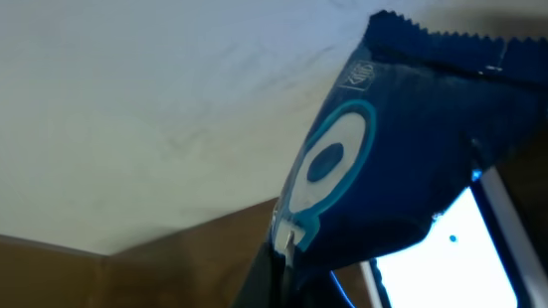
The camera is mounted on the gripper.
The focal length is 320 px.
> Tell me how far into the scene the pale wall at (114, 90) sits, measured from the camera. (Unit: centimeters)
23.2 centimetres.
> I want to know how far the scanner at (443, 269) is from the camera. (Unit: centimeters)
16.1 centimetres.
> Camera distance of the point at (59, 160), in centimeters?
33.7 centimetres.
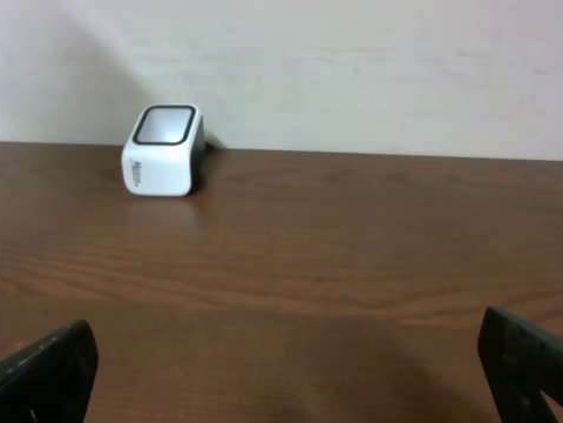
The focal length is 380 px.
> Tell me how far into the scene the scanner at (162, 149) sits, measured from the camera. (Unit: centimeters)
46.2 centimetres.
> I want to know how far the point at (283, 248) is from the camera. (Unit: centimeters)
39.5 centimetres.
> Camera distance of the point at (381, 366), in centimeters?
27.6 centimetres.
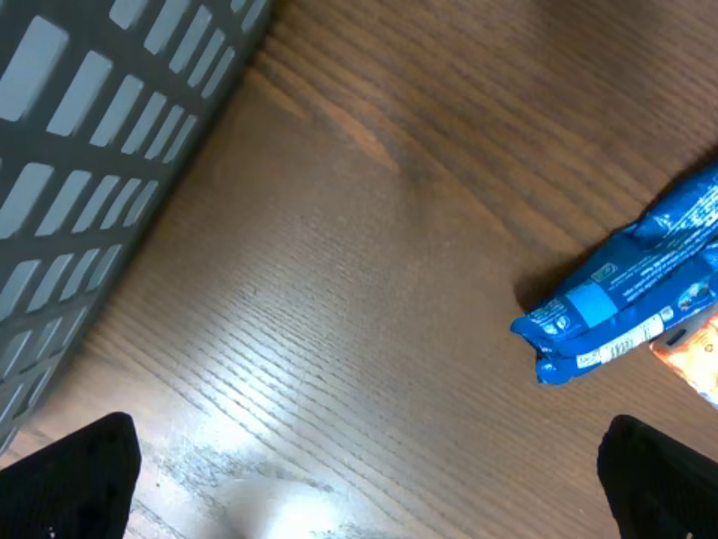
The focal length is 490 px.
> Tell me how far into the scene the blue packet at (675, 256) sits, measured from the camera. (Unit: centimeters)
25.3 centimetres.
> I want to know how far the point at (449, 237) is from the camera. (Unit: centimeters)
28.1 centimetres.
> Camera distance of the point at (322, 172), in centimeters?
28.2 centimetres.
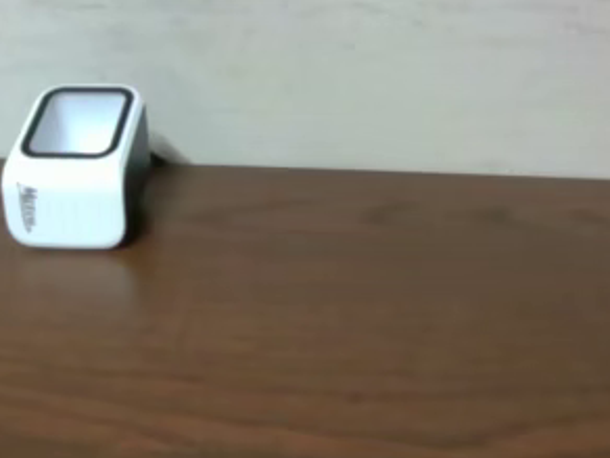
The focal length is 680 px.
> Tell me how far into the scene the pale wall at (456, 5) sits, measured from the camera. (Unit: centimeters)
54.6 centimetres.
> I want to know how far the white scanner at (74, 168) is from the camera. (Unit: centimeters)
46.1 centimetres.
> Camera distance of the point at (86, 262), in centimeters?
47.1 centimetres.
